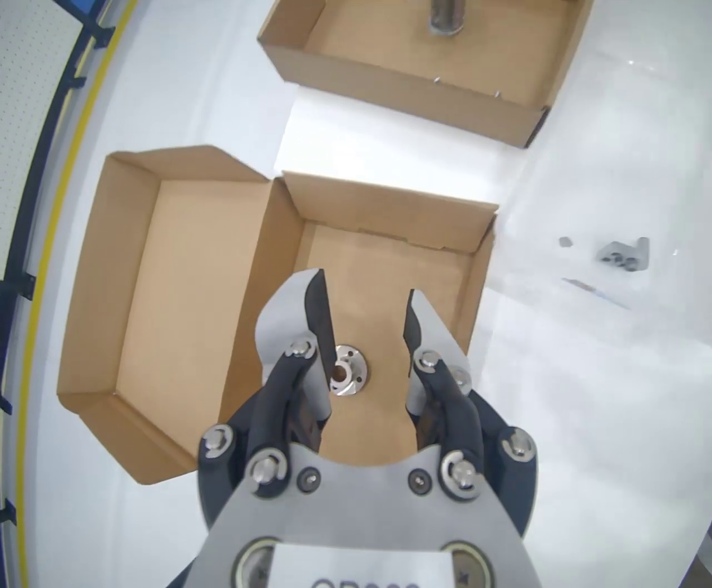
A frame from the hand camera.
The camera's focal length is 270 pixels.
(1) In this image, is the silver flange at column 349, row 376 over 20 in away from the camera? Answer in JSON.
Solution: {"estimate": false}
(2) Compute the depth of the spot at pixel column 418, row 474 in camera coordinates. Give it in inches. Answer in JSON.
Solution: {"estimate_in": 2.5}
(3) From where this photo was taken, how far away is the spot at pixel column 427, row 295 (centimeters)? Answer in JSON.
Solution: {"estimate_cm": 28.5}
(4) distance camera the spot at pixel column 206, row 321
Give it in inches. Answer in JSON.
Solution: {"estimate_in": 11.0}
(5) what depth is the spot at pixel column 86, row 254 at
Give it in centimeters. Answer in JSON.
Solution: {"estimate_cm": 29.1}
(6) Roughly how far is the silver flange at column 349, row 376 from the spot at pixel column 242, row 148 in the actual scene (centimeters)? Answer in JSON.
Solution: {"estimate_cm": 98.6}
